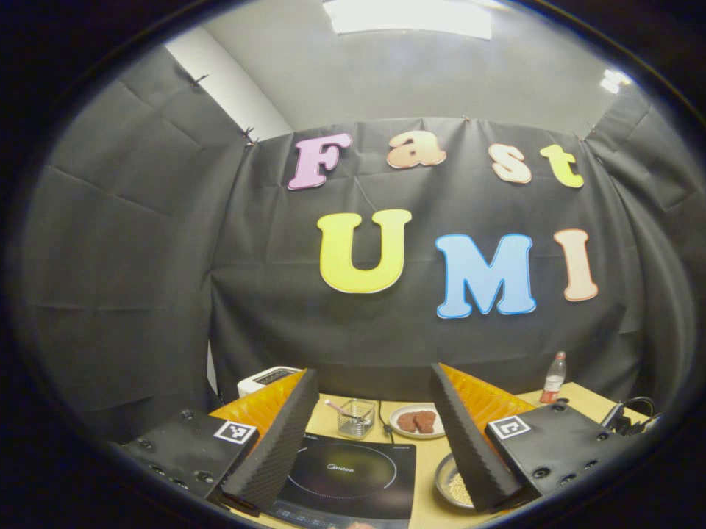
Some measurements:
### Please compute the straight-line distance between the surface at [346, 411] and the surface at [233, 253]. Answer in centimeters. Digits only.
84.7

### What's the as-the-crow-flies distance from the surface at [228, 206] to the surface at [398, 119] in centimeters? Digits only.
108.4

### Could you check which is nearer to the camera, the surface at [393, 286] or the surface at [398, 119]?
surface at [393, 286]

### I need the actual distance from the surface at [245, 318] to the surface at [393, 286], not the on-screen one. Answer in centimeters. Digits only.
61.9

### In this image, which is closer: the surface at [457, 313] or the surface at [245, 318]?
surface at [457, 313]

### From the viewpoint of this shot, is the surface at [233, 253] under 68cm away?
no

### Depth reading at the surface at [228, 206] in centimeters? Digits only.
107.3

### The surface at [346, 411]: less than 30cm from camera?
no

